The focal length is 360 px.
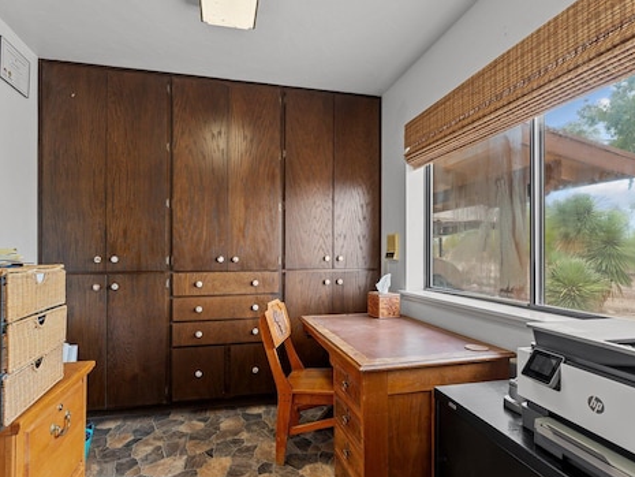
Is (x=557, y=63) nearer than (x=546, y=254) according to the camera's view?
Yes

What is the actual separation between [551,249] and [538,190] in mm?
293

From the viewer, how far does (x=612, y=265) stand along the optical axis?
1.49 m

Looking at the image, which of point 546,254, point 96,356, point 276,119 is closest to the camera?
point 546,254

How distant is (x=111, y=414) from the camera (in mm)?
2440

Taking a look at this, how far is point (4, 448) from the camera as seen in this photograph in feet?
2.96

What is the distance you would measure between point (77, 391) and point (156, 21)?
6.52 feet

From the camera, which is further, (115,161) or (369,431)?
(115,161)

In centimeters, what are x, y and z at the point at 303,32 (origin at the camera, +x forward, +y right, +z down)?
(221, -9, -122)

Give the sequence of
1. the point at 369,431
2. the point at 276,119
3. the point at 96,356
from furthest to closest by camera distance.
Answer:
1. the point at 276,119
2. the point at 96,356
3. the point at 369,431

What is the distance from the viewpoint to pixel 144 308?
2506mm

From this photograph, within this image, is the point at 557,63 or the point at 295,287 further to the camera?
the point at 295,287

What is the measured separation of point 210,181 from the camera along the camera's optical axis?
2.68 m

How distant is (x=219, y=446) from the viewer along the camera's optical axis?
210cm

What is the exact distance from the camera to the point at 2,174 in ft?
6.52

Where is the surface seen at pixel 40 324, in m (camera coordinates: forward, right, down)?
(1.13, -0.92, 0.29)

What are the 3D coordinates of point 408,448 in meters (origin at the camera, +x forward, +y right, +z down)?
(1.42, 0.37, 0.86)

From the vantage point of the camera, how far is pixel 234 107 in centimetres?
277

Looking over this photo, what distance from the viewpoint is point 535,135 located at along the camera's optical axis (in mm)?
1839

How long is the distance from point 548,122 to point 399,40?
1041 mm

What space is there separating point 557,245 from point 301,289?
172 centimetres

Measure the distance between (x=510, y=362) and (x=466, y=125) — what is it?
3.91 feet

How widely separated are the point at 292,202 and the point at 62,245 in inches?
65.7
